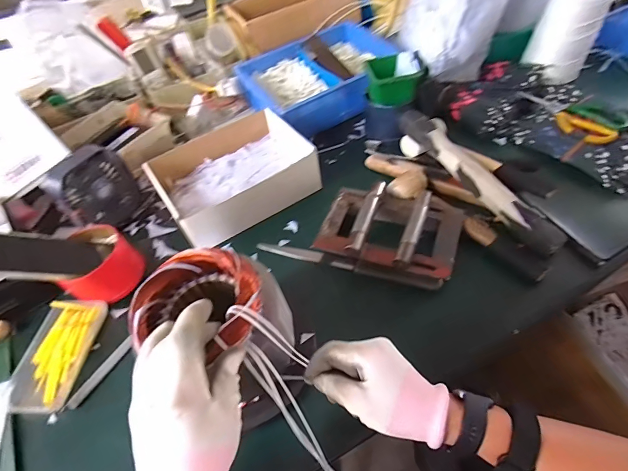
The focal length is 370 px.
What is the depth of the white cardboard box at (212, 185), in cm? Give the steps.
Edge pixels: (168, 211), (305, 137)
Physical size ≈ 26.4 cm
Apparent size = √((305 − 168)² + (211 − 137)²) = 156 px
Distance from the camera = focal length × physical size / apparent size = 370 × 26.4 / 156 = 62.6 cm
